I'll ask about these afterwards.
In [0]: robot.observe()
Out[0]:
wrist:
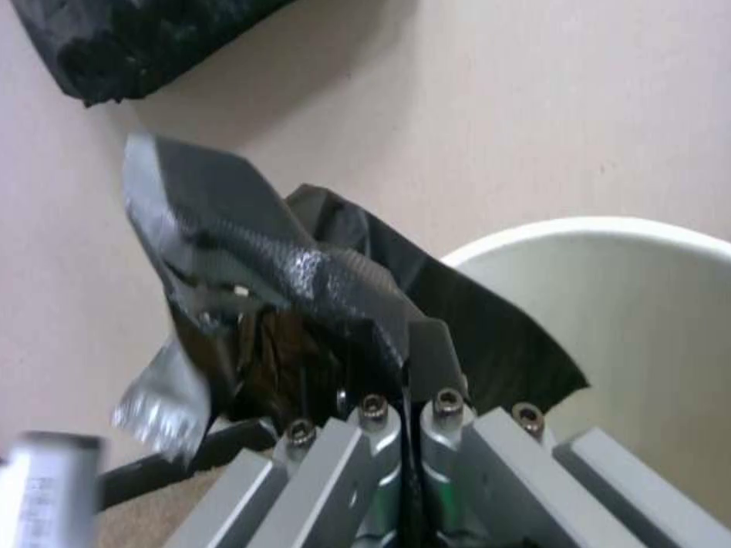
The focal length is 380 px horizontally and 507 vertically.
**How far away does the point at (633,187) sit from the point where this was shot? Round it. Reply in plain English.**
Close to 42 cm.

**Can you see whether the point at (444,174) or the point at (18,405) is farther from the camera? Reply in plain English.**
The point at (18,405), it's more distant.

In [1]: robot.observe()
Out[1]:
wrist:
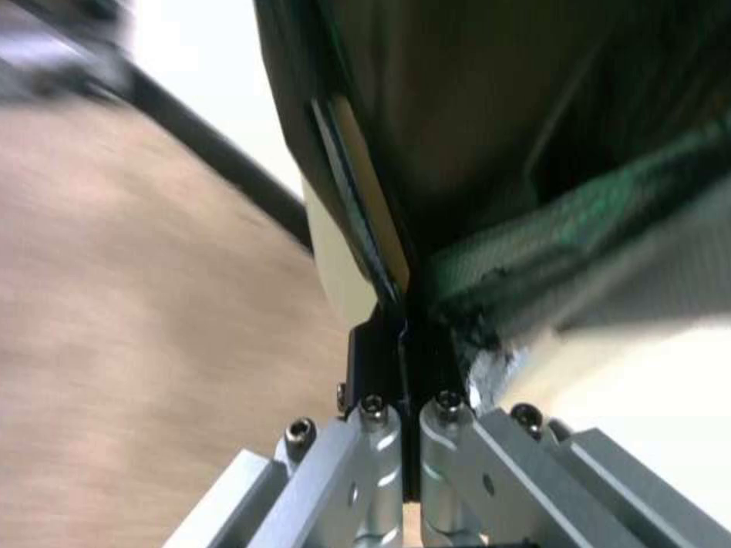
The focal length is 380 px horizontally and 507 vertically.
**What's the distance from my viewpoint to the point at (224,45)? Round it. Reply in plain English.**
57 cm.

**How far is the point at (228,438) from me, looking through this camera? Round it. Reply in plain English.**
Its depth is about 35 cm.

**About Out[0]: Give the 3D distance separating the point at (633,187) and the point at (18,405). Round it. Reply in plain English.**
It's about 81 cm.

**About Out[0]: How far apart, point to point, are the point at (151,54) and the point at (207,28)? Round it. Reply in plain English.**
About 4 cm apart.

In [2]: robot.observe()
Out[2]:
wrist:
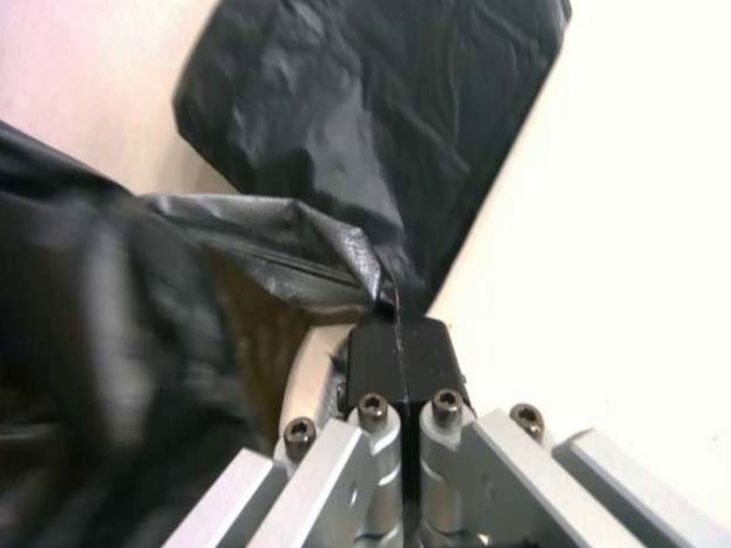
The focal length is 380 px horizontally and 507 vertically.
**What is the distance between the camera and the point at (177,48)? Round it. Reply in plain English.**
46 cm from the camera.

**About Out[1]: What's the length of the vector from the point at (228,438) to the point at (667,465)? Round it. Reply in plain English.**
roughly 50 cm

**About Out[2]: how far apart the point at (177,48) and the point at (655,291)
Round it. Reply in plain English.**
It's about 56 cm.

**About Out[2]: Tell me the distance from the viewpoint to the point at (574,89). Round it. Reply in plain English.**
Depth: 34 cm.

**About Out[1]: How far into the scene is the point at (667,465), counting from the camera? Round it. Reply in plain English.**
Approximately 44 cm.

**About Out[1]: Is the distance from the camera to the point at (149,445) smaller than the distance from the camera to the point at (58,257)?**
yes

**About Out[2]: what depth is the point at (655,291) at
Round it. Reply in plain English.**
Somewhere near 34 cm.

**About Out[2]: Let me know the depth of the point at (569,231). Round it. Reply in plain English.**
35 cm.

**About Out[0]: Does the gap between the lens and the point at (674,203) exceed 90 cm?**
no

